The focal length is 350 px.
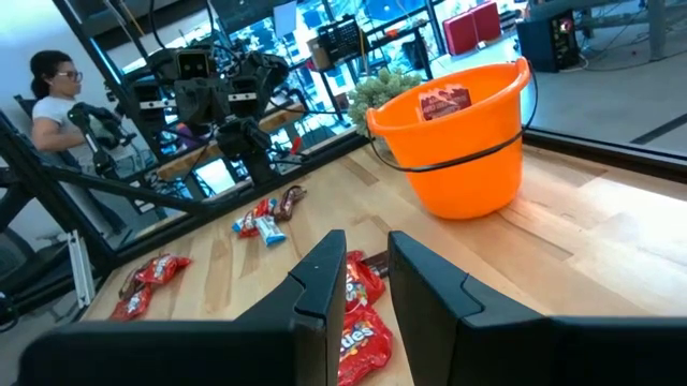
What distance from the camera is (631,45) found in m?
3.178

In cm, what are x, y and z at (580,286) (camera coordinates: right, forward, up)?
(18.3, 26.5, -7.3)

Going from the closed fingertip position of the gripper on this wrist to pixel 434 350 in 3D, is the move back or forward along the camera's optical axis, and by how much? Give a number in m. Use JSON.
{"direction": "back", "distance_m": 0.040}

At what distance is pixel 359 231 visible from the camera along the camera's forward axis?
1.528ft

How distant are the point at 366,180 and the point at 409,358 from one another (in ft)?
1.691

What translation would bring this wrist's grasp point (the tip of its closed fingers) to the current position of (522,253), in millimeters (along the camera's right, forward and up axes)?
(154, 208, -38)

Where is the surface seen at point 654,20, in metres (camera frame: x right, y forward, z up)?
(2.511, 2.783, 1.372)

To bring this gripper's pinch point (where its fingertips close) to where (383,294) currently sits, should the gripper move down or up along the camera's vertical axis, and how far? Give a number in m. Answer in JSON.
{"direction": "down", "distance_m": 0.082}

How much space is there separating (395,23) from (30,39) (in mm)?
3299

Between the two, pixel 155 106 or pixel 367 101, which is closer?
pixel 155 106

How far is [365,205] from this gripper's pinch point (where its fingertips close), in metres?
0.412

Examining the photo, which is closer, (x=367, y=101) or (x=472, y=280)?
(x=472, y=280)

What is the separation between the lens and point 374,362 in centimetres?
27.0

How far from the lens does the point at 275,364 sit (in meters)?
0.036

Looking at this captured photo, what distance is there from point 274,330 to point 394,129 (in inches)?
12.22

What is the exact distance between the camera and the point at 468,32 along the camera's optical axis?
412.1 cm

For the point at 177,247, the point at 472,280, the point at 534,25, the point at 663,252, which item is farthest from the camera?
the point at 534,25

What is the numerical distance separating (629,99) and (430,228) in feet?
9.116

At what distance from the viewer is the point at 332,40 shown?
3.310m

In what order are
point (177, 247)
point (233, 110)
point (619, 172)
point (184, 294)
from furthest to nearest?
point (177, 247) > point (233, 110) > point (184, 294) > point (619, 172)

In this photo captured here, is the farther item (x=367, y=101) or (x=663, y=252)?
(x=367, y=101)

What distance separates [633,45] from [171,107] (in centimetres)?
412.4

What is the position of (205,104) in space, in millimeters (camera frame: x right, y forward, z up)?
(-202, 514, 128)

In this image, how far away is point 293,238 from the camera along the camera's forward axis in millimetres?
522

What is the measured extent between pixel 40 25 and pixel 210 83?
3.536m

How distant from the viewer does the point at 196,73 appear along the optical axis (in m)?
0.558

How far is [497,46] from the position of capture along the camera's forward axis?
4149 mm
